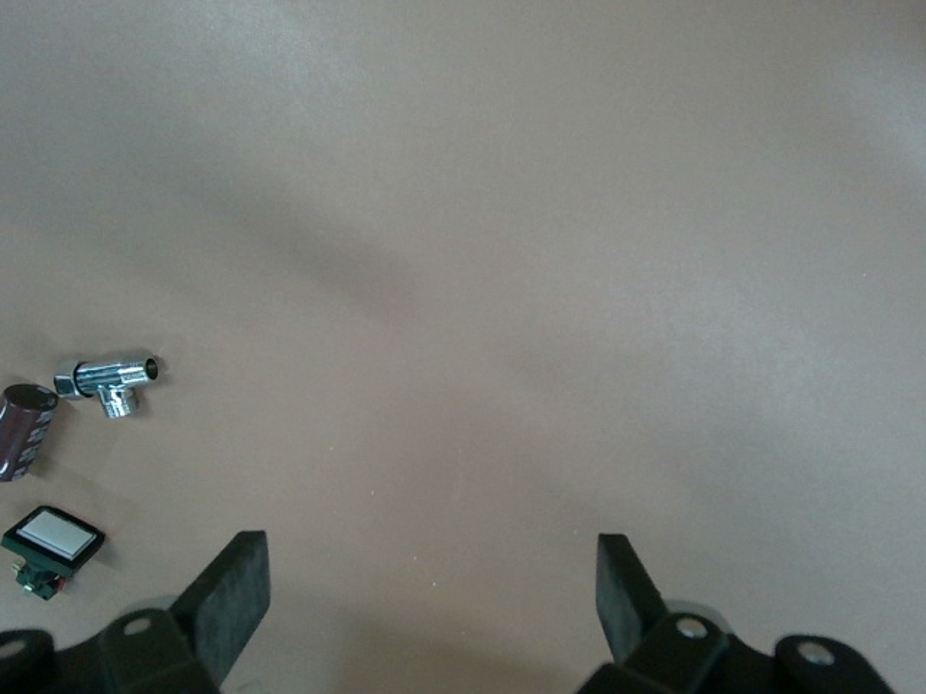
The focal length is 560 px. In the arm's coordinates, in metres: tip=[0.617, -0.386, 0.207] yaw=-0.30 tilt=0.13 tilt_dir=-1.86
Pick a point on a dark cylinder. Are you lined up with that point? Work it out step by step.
Dark cylinder: at (26, 405)
Going straight down, the gripper lands at: (451, 377)
Error right in the image ≈ -0.273 m
Error up in the image ≈ -0.010 m
Image right, in the arm's axes = (cos(yaw), sin(yaw)) = (cos(-0.30), sin(-0.30)) = (0.955, -0.296)
Image up, in the arm's axes = (-sin(yaw), cos(yaw)) = (0.296, 0.955)
Move = error right × image right + error up × image up = -0.273 × (0.955, -0.296) + (-0.010) × (0.296, 0.955) = (-0.264, 0.071) m
New position = tip + move = (0.617, -0.386) + (-0.264, 0.071) = (0.353, -0.315) m
Length of the move = √((-0.264)² + 0.071²) = 0.273 m
Lined up (within 0.02 m)? 0.273 ≥ 0.02, so no
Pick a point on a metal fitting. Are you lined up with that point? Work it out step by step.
Metal fitting: at (113, 379)
Going straight down, the gripper lands at: (451, 377)
Error right in the image ≈ -0.216 m
Error up in the image ≈ 0.007 m
Image right, in the arm's axes = (cos(yaw), sin(yaw)) = (cos(-0.30), sin(-0.30)) = (0.955, -0.296)
Image up, in the arm's axes = (-sin(yaw), cos(yaw)) = (0.296, 0.955)
Move = error right × image right + error up × image up = -0.216 × (0.955, -0.296) + 0.007 × (0.296, 0.955) = (-0.204, 0.071) m
New position = tip + move = (0.617, -0.386) + (-0.204, 0.071) = (0.413, -0.315) m
Length of the move = √((-0.204)² + 0.071²) = 0.216 m
Lined up (within 0.02 m)? 0.216 ≥ 0.02, so no
